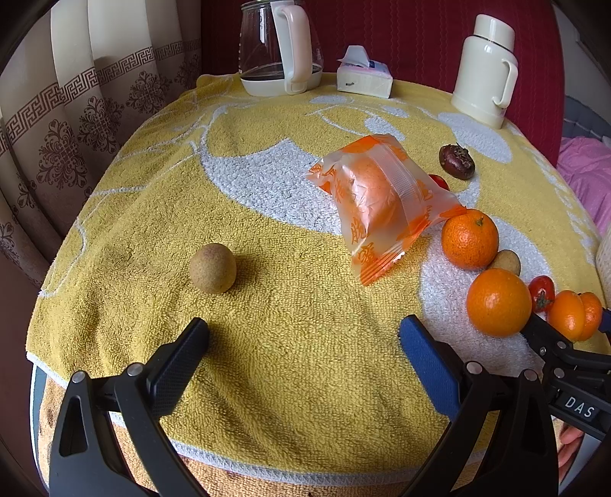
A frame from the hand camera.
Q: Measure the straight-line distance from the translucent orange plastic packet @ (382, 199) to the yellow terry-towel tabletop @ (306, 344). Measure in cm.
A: 8.3
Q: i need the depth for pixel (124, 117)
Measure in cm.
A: 43.7
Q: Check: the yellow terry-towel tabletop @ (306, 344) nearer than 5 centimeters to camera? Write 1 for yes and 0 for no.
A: 0
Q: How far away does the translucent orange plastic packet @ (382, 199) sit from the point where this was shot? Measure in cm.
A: 11.6
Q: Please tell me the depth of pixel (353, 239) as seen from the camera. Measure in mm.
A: 127
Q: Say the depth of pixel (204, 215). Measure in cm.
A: 16.4
